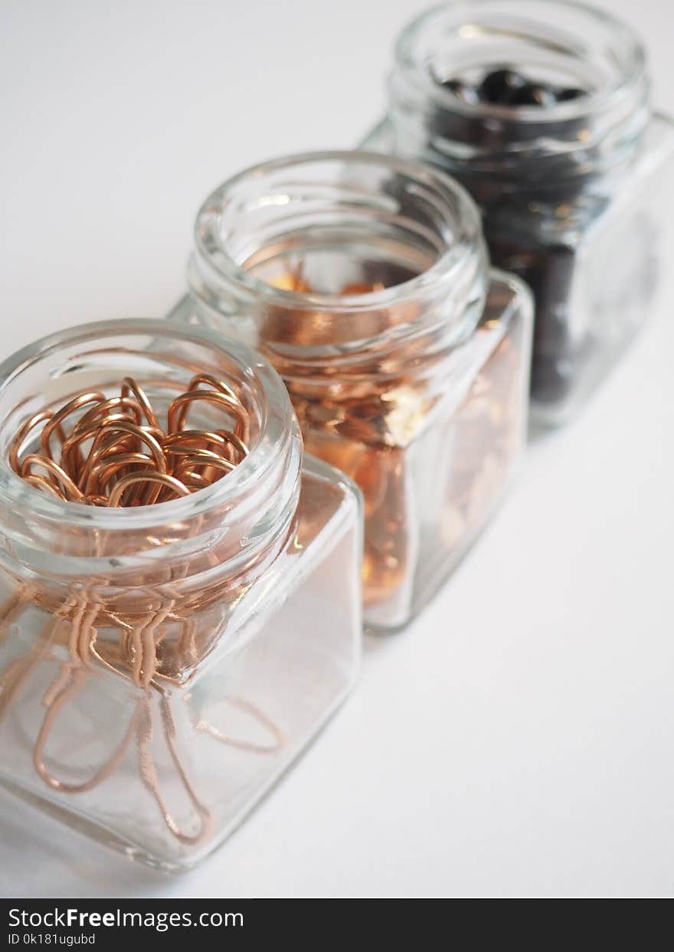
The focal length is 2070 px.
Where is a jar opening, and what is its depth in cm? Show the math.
Position in the image: (335, 243)
Endpoints: (195, 251), (481, 237)
Span in pixels = sqrt((481 - 195)**2 + (251 - 237)**2) = 286 px
Actual span ~ 4.1 cm
Distance from the camera = focal length * actual span / span in pixels = 2070 * 4.1 / 286 = 29.7 cm
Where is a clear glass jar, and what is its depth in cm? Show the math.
Position in the image: (377, 347)
Endpoints: (293, 156), (465, 548)
Span in pixels = sqrt((465 - 293)**2 + (548 - 156)**2) = 428 px
Actual span ~ 6.0 cm
Distance from the camera = focal length * actual span / span in pixels = 2070 * 6.0 / 428 = 29.0 cm
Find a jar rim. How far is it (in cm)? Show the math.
Position in the image: (337, 301)
Endpoints: (197, 243), (480, 227)
Span in pixels = sqrt((480 - 197)**2 + (243 - 227)**2) = 283 px
Actual span ~ 3.9 cm
Distance from the camera = focal length * actual span / span in pixels = 2070 * 3.9 / 283 = 28.5 cm
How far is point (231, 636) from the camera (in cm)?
25.7
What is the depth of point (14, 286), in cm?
35.4
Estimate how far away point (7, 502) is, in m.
0.246
